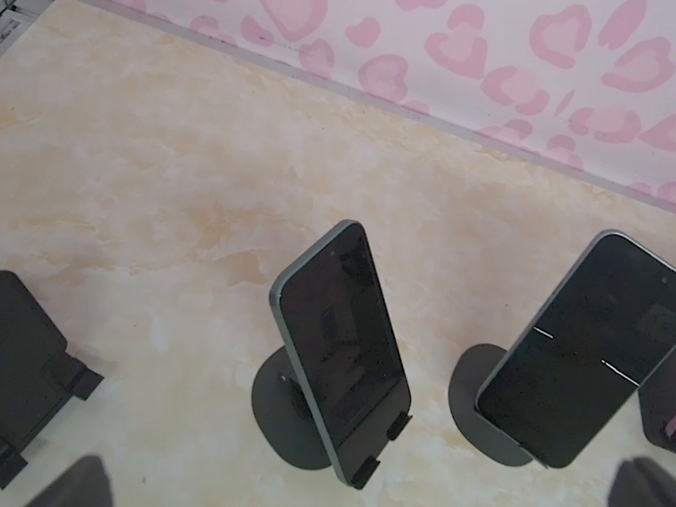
Operator: The phone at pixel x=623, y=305: which way does the round stand at pixel x=279, y=405 have to move to get there, right or left?
Robot: right
Operator: On screen, relative to the round stand at pixel x=279, y=405, is the phone up or down?
Robot: up
